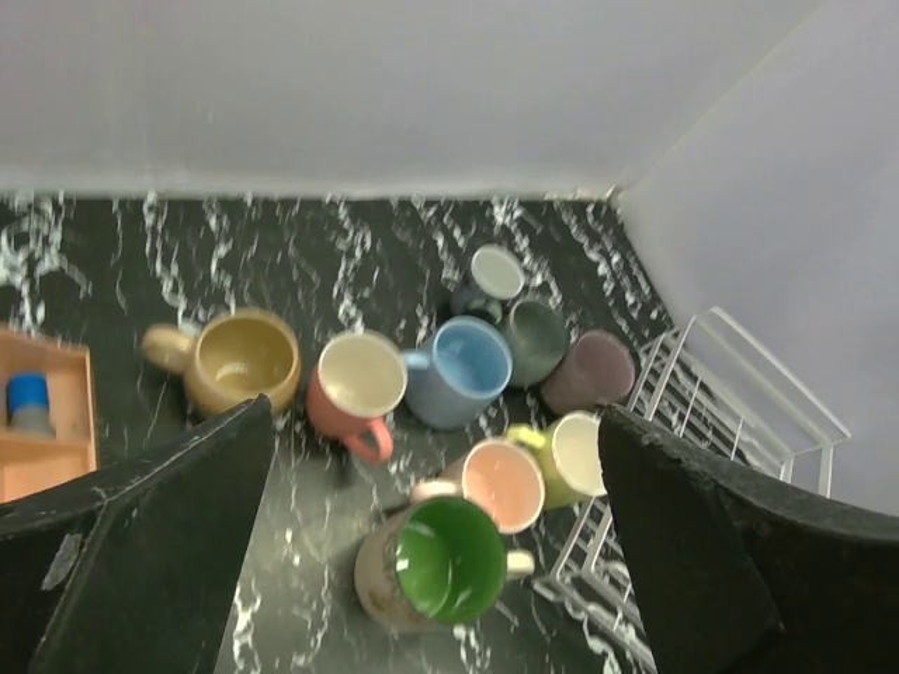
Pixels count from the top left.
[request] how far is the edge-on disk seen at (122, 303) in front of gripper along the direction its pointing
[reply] No edge-on disk in this image.
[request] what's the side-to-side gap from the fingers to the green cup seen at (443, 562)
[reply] Right by 0.2 inches.
